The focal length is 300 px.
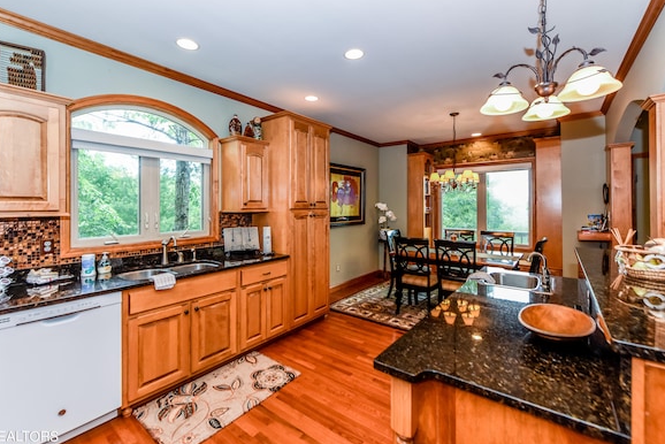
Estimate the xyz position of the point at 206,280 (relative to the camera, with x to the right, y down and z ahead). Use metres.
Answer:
(-1.07, 0.49, 2.54)

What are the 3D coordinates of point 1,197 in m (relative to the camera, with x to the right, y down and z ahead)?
(-2.04, -0.15, 1.79)

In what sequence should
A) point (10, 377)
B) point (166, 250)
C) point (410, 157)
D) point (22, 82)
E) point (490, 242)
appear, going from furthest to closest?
point (410, 157), point (490, 242), point (166, 250), point (22, 82), point (10, 377)

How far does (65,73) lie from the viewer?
7.21ft

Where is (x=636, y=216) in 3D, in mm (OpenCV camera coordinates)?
(3770, -71, 3862)

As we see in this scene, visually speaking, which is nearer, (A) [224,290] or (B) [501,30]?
(B) [501,30]

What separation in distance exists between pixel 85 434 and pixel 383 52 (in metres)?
3.50

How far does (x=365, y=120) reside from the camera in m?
4.48

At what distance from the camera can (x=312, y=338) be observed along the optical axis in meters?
3.36

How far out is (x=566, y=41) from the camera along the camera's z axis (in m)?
2.42

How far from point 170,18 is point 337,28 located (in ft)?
3.86

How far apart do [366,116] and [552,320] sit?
3536mm

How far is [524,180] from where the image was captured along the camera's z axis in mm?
5350

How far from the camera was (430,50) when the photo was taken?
249cm

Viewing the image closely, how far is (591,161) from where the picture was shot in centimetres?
435

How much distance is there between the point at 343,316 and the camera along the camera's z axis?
400cm

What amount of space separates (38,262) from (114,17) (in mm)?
1813

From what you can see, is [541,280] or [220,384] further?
[220,384]

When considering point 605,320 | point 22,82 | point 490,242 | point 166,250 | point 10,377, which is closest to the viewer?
point 605,320

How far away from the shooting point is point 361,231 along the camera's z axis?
5.71 meters

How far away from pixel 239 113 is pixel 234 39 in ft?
3.87

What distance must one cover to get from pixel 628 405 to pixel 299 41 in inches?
105
